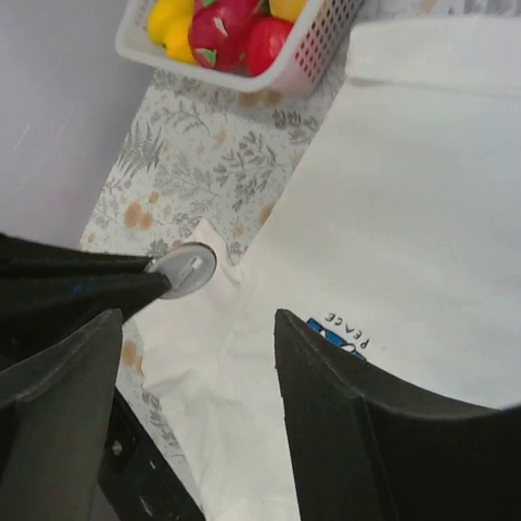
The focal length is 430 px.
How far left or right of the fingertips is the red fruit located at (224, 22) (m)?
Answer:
0.025m right.
